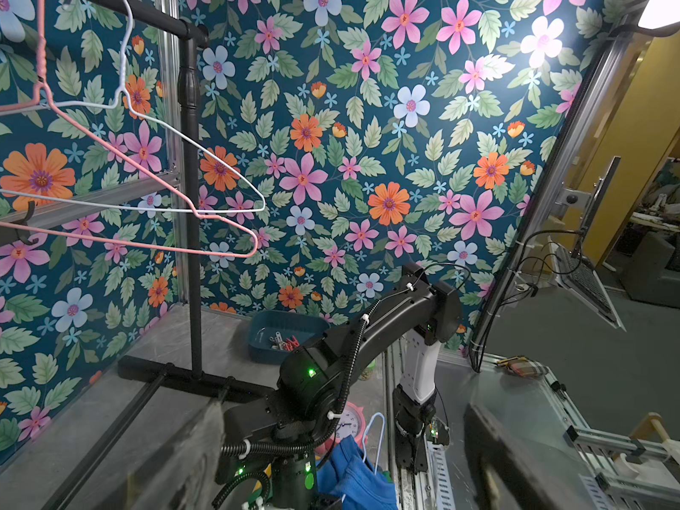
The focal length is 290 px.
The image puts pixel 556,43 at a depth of 0.657 metres.
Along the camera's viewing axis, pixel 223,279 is 1.049 metres out.
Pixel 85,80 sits 0.579 metres from the camera.
